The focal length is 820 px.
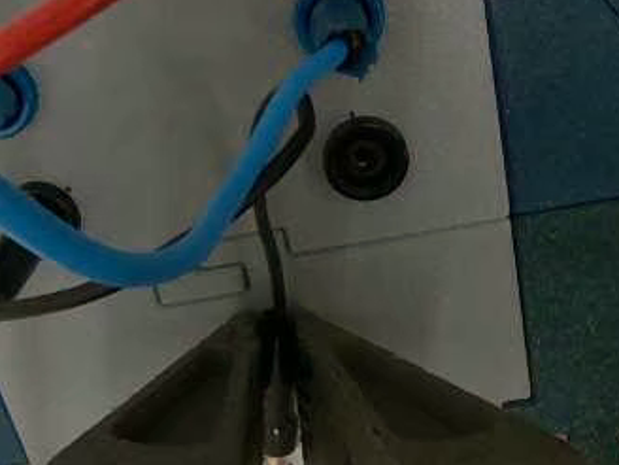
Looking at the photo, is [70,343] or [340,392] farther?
[70,343]

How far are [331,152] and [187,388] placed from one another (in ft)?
0.152

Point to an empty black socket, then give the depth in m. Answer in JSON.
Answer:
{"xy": [365, 157], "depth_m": 0.132}

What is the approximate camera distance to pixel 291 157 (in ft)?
0.405

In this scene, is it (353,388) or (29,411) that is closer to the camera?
(353,388)

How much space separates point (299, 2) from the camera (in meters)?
0.121

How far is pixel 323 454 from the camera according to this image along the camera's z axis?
127 millimetres

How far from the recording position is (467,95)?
0.129 m

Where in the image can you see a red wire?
(46, 33)

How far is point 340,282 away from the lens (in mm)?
144

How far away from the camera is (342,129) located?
13.0 centimetres

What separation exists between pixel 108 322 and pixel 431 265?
0.191 feet

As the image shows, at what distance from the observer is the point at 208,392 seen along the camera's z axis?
0.103 m

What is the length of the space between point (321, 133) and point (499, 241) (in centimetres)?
3.5

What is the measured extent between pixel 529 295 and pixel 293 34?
0.060 m

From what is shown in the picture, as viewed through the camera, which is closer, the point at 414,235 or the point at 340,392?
the point at 340,392

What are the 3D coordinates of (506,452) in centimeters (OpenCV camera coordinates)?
(2.0, 2.2, 8.6)

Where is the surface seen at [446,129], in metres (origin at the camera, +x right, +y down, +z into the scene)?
(0.021, -0.016, 0.132)

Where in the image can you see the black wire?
[274,254]

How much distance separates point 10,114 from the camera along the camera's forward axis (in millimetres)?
126
